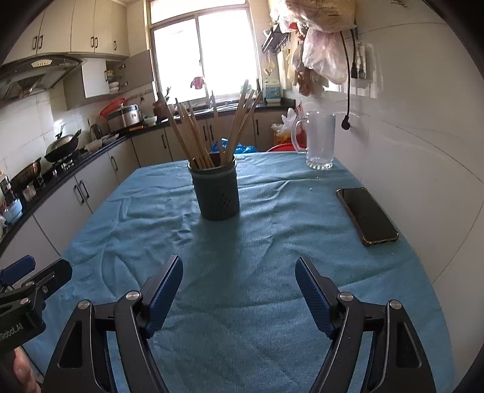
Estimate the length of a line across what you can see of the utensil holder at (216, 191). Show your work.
Physical size ≈ 7.2 cm
Opposite edges: (195, 193), (236, 181)
Size in pixels = √((236 - 195)² + (193 - 181)²) = 43 px
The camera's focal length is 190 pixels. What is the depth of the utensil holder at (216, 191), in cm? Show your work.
Depth = focal length × physical size / size in pixels = 190 × 7.2 / 43 = 31.8 cm
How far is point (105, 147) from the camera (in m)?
1.06
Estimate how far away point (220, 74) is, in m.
1.60
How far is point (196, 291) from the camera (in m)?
0.22
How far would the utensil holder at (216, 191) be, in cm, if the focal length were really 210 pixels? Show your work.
Depth = focal length × physical size / size in pixels = 210 × 7.2 / 43 = 35.2 cm
